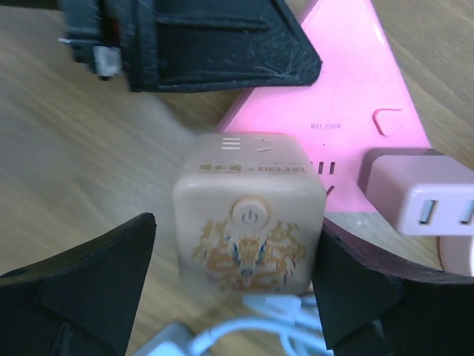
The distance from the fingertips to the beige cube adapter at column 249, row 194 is 5.2 cm.
